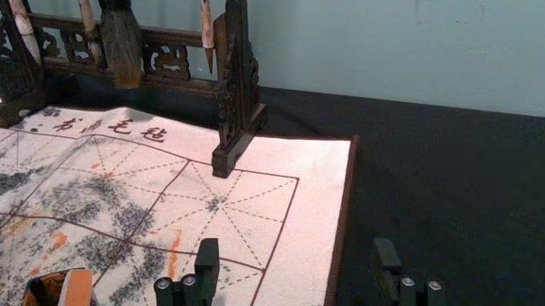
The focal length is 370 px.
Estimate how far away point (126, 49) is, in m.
0.31
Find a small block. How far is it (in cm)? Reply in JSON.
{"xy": [77, 299], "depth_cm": 17.8}
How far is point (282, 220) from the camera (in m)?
0.27
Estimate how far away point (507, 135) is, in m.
0.36
